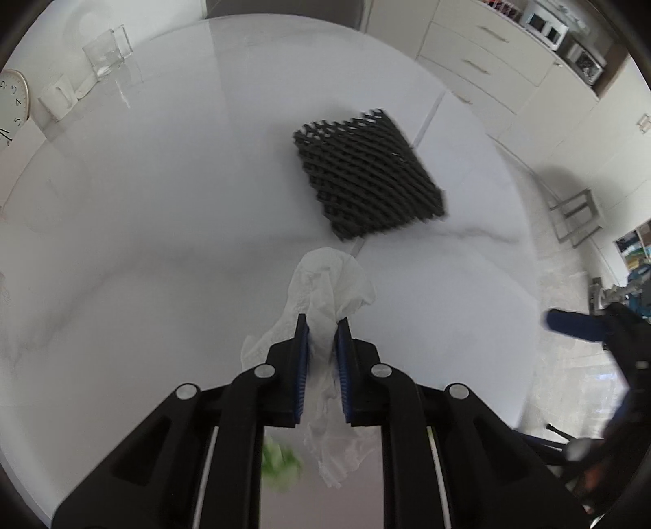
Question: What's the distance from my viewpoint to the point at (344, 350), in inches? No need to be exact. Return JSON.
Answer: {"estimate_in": 4}

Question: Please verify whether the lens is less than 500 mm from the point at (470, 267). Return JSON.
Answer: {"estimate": true}

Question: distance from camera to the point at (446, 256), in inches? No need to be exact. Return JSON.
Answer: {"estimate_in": 8}

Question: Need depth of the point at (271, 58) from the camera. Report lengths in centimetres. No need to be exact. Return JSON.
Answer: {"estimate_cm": 29}

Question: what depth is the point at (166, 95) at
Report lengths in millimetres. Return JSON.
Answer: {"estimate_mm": 249}

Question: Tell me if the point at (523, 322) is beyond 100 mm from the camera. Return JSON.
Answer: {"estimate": true}

